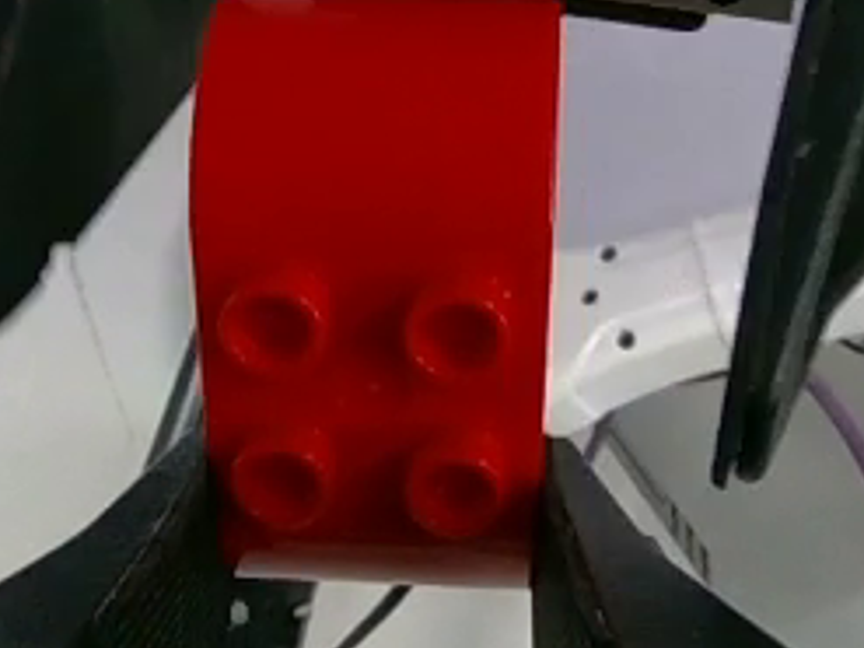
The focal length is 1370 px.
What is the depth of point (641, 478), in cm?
109.4
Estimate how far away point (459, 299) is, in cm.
11.0
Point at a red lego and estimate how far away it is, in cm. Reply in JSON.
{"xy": [376, 127], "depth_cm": 11.2}
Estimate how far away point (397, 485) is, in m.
0.123
